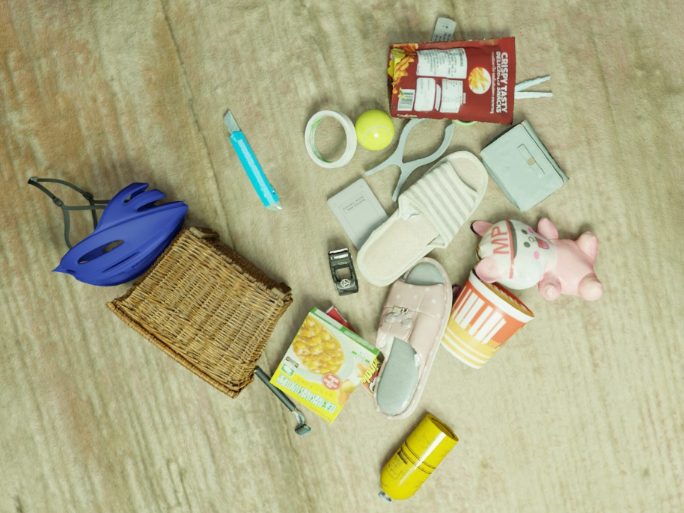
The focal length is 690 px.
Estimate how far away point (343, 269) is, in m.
1.13
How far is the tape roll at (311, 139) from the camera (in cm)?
112.6
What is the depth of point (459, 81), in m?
1.06
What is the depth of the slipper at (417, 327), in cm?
111.8
